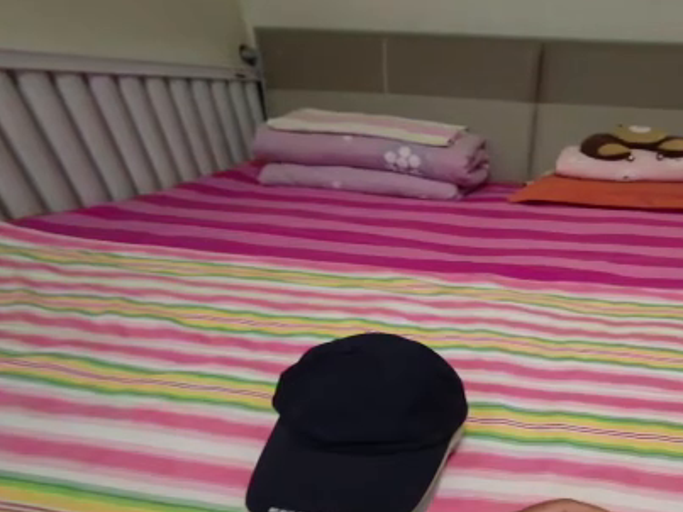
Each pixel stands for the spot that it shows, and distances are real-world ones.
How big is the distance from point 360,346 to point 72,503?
0.317 m

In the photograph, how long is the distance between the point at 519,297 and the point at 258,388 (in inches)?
18.73

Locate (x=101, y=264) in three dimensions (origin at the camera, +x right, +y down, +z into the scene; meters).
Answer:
(-0.420, 0.042, 1.199)

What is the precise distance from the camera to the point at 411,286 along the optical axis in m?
0.981

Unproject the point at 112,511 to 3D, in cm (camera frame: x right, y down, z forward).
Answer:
(-20.5, 29.3, 48.0)

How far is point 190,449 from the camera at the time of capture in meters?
0.540

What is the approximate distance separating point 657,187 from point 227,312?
4.218ft

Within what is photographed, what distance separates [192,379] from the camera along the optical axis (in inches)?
27.68

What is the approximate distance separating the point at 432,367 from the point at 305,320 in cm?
38.4

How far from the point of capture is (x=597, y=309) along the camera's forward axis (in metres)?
0.823

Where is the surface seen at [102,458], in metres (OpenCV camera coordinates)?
(-0.230, 0.257, 0.548)

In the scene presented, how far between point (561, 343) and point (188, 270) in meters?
0.728

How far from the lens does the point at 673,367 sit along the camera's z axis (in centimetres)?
58.3

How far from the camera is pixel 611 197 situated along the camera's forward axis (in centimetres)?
154.8

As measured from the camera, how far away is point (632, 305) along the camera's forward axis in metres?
0.829

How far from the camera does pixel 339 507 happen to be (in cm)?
40.8

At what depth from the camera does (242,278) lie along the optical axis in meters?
1.074
